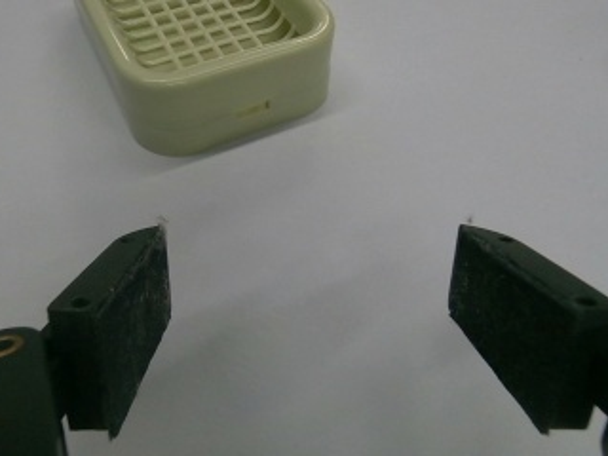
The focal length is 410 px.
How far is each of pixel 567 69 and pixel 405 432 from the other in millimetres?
188

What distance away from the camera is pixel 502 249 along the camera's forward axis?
0.087 metres

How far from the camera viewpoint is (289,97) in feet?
0.524

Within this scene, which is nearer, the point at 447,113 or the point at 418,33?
the point at 447,113

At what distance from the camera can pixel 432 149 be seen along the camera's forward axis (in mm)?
170

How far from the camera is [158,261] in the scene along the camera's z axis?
0.088 meters

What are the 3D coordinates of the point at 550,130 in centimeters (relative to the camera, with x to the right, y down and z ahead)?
(10.3, -4.1, 18.3)

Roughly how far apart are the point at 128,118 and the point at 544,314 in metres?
0.143

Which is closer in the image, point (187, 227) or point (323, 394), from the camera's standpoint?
point (323, 394)

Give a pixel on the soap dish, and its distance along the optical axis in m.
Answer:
(211, 65), 0.136 m

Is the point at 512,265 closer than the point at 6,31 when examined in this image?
Yes

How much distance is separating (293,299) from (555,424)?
73 mm

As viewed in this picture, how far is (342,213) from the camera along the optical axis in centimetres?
14.9

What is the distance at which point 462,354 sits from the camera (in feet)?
0.415

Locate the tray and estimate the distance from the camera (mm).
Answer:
(208, 90), 138 mm

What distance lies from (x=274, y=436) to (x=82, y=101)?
0.148 m

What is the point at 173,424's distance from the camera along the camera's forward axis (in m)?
0.107

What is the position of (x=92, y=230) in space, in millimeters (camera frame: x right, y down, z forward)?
(-72, 1, 133)

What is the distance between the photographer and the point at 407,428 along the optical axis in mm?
114
